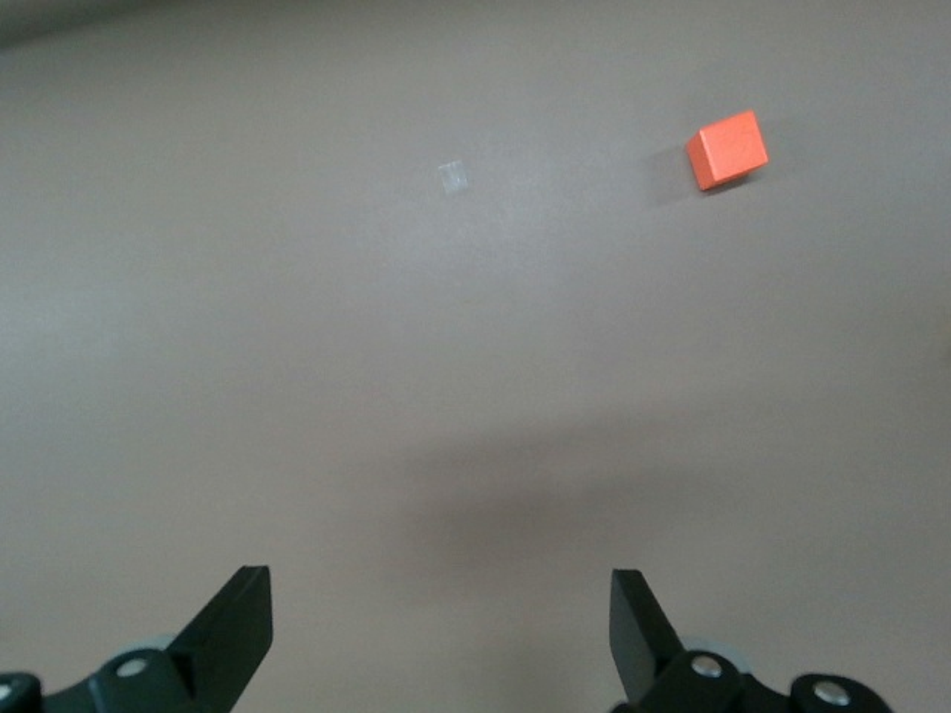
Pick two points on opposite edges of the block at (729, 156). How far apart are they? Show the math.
Real span ~ 5.3 cm
Edge pixels: (716, 122), (737, 177)
Apparent span = sqrt((737 - 716)**2 + (177 - 122)**2) = 59 px
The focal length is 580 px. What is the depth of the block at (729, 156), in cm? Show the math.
Depth = focal length * real span / apparent span = 580 * 5.3 / 59 = 52.1 cm
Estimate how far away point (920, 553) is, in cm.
58.1
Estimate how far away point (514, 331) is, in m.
0.590
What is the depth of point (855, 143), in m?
0.541
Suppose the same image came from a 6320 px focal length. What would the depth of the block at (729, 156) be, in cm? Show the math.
Depth = focal length * real span / apparent span = 6320 * 5.3 / 59 = 567.7 cm
